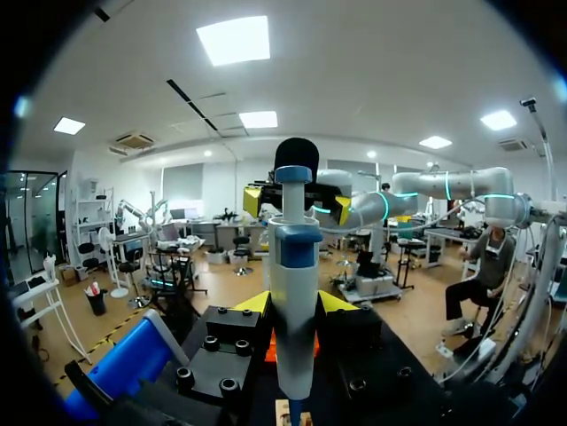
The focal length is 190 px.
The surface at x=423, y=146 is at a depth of 3.53 m.
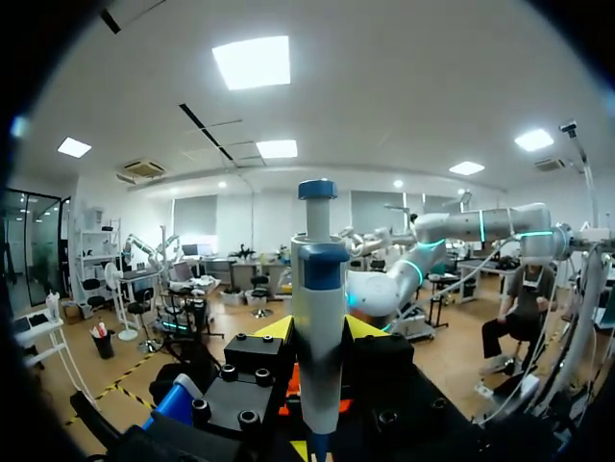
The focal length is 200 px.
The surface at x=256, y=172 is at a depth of 3.66 m.
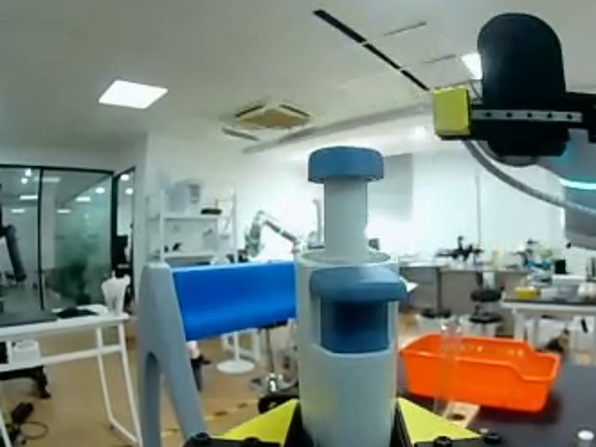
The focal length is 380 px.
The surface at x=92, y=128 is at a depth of 4.40 m.
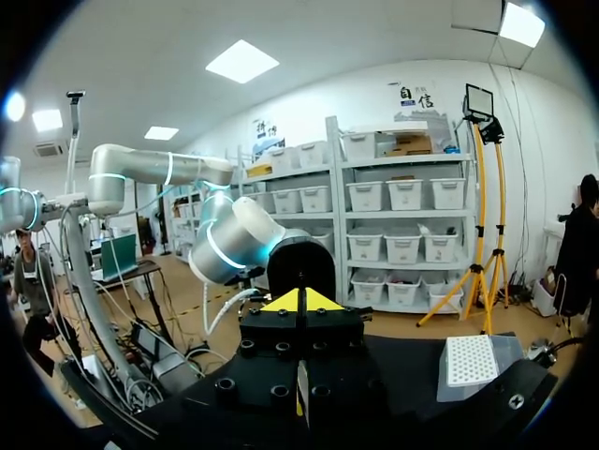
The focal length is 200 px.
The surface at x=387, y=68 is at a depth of 1.62 m.
